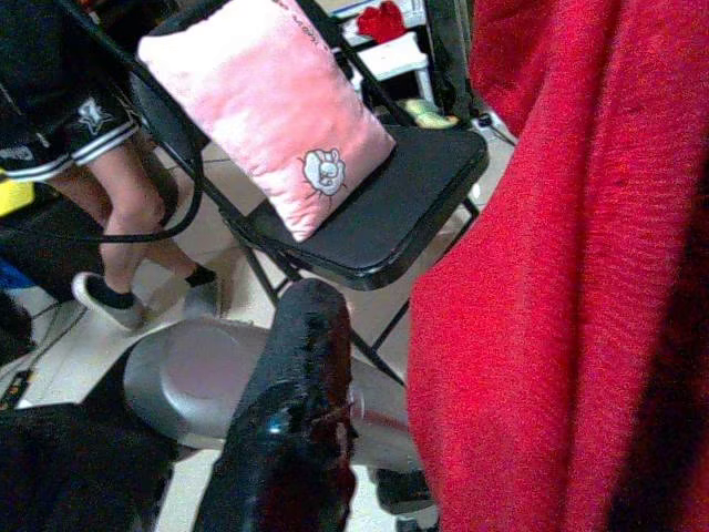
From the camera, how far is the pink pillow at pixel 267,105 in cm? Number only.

71.0

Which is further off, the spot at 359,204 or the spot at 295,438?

spot at 359,204

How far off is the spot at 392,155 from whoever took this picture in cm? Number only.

89.2

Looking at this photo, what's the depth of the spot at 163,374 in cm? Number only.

28.9

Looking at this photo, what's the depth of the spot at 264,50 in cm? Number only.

70.4

